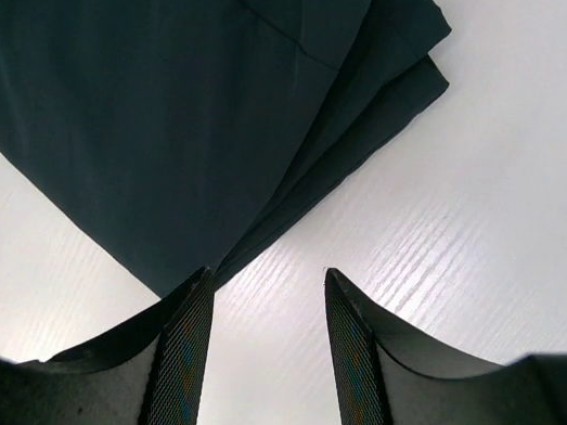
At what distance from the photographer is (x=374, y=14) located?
0.220 metres

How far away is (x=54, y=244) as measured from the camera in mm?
277

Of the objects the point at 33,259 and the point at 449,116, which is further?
the point at 33,259

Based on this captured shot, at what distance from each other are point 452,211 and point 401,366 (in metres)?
0.194

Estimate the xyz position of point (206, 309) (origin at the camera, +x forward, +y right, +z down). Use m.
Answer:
(0.128, -0.023, 0.030)

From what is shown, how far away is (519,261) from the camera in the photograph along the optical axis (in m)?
0.241

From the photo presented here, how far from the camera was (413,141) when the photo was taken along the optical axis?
239 mm

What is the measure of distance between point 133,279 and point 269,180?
0.114 metres

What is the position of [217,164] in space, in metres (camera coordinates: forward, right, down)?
(0.240, -0.037, -0.027)

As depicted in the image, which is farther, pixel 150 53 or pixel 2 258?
pixel 2 258

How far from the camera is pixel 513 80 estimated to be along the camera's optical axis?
22.8cm

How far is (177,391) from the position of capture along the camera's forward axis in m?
0.091

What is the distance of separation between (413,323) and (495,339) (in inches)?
1.91

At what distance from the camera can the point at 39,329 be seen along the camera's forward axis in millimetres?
289

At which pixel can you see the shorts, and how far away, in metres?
[198,130], 0.237 metres

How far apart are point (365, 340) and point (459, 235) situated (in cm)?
18.0

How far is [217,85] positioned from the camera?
0.756ft
